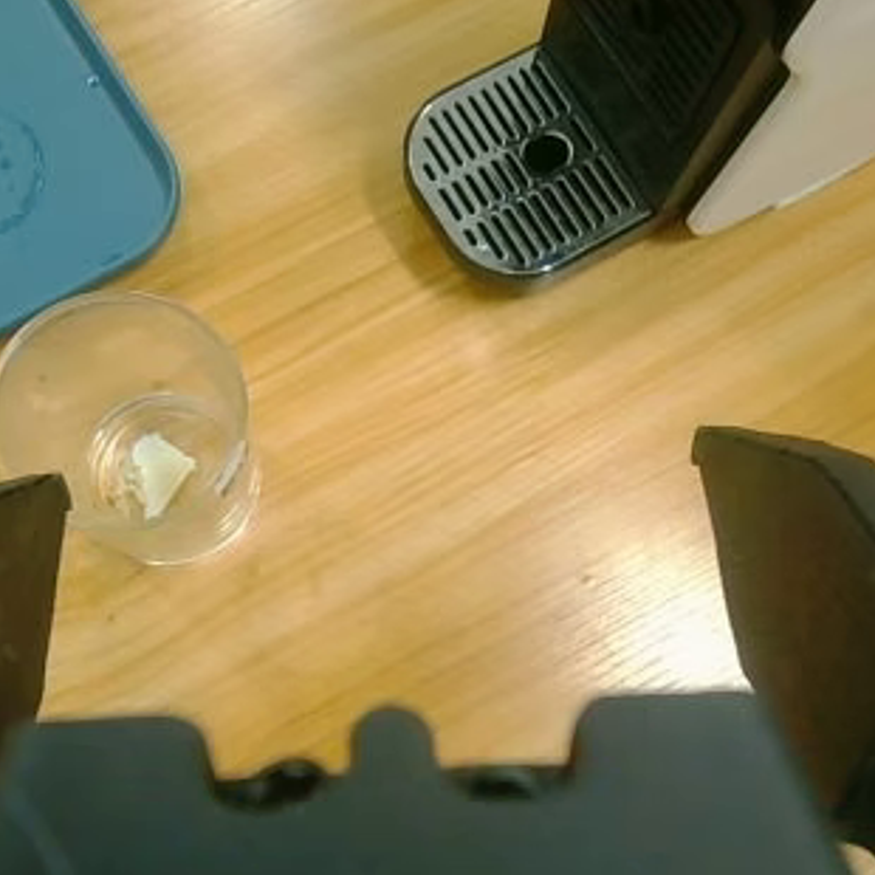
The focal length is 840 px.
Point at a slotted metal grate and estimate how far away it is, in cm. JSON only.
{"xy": [515, 176], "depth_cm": 31.9}
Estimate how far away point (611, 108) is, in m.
0.310
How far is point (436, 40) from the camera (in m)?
0.356
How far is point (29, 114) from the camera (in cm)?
33.7
